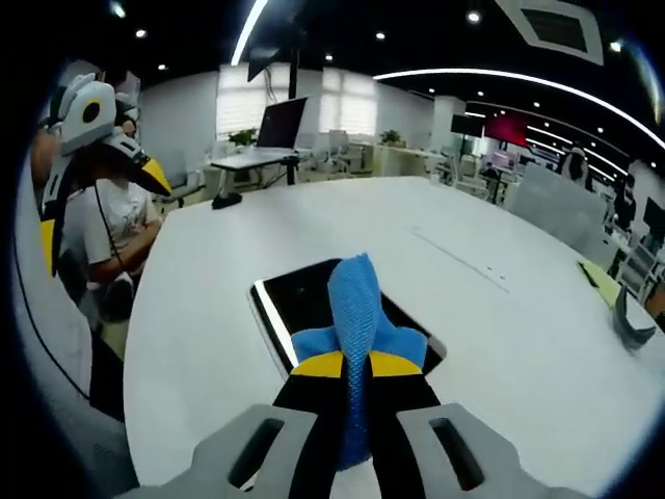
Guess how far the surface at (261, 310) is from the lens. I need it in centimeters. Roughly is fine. 25 centimetres
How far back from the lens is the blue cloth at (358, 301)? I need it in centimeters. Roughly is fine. 13 centimetres
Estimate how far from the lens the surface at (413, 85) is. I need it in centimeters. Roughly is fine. 455 centimetres
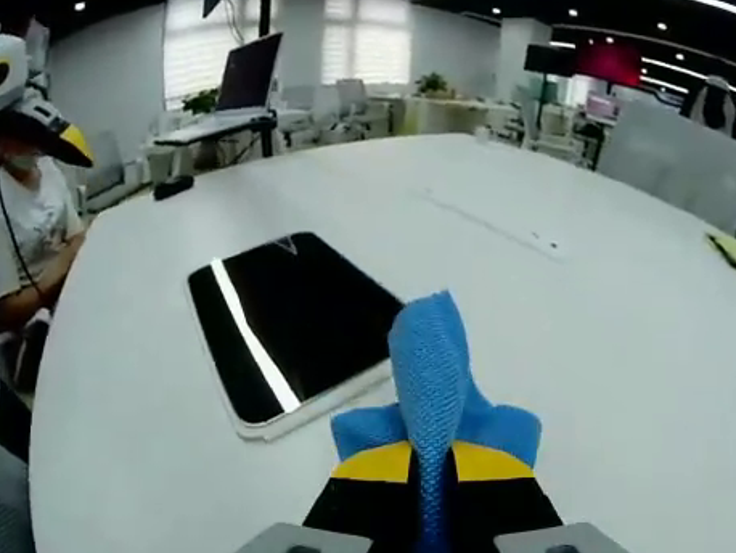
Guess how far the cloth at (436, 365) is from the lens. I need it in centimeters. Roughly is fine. 12 centimetres
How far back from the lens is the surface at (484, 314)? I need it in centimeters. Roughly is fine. 27 centimetres
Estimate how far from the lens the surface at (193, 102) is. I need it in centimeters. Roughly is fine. 228 centimetres
